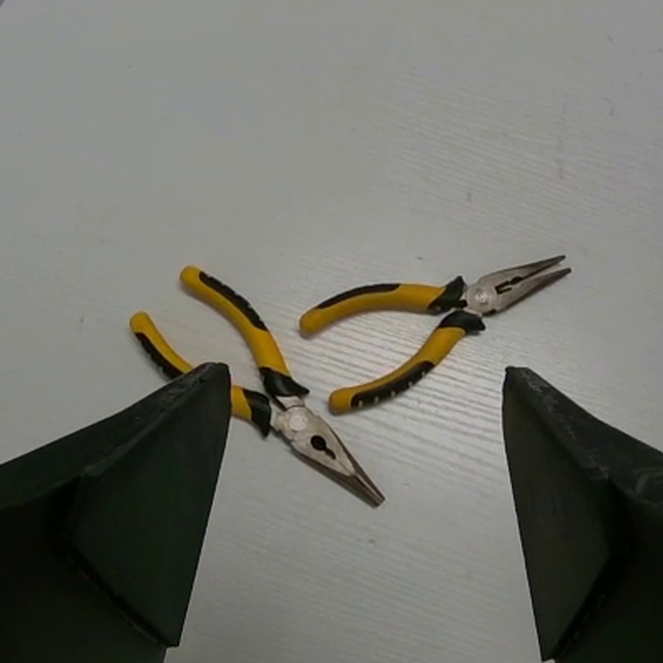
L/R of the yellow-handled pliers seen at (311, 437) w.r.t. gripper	left
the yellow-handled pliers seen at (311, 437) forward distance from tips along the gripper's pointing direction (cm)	8.3
